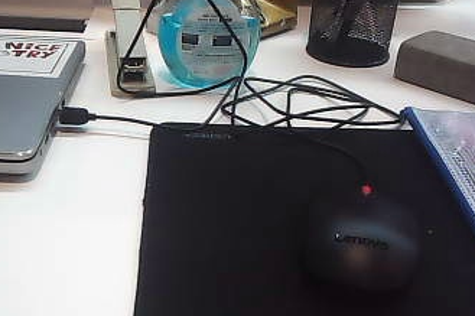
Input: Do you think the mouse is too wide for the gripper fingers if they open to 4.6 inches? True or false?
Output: false
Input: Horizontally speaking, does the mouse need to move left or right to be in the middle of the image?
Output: left
